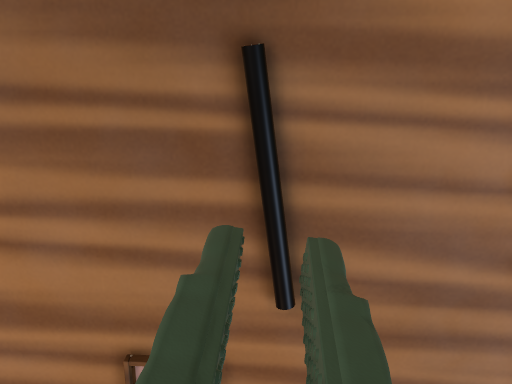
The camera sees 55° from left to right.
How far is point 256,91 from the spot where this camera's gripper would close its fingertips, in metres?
0.107

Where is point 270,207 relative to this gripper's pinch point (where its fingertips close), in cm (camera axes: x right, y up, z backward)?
(0.2, 1.3, -9.9)

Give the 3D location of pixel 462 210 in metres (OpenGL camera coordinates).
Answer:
(0.115, -0.010, -0.272)

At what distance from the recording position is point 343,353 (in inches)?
4.06

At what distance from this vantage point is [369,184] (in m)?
0.270

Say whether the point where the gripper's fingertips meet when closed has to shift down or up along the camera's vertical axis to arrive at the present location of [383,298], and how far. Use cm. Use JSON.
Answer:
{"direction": "down", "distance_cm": 4.3}

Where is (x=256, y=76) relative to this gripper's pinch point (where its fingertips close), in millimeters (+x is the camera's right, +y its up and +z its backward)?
(-5, 79, -77)

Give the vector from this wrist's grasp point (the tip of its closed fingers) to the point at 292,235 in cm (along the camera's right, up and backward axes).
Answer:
(1.6, -0.4, -11.6)

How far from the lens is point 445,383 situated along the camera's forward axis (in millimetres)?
309

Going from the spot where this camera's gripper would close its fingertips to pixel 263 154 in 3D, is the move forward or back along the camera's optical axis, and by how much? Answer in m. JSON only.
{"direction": "forward", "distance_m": 0.090}

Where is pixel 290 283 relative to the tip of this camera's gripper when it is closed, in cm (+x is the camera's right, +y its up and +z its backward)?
(1.4, -3.2, -11.6)

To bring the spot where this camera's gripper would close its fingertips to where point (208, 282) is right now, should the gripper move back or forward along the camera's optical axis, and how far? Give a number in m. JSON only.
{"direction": "back", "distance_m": 0.042}

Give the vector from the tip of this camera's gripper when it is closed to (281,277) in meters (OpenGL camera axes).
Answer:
(0.009, -0.028, -0.112)

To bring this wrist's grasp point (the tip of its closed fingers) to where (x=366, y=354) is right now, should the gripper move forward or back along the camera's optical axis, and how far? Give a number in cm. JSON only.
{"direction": "back", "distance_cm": 6.3}

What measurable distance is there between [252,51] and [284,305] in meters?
0.144

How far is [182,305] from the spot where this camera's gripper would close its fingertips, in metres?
0.058

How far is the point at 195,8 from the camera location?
9.71 inches

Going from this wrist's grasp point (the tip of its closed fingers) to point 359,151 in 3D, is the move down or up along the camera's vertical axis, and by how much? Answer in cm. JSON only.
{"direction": "up", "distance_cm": 4.3}
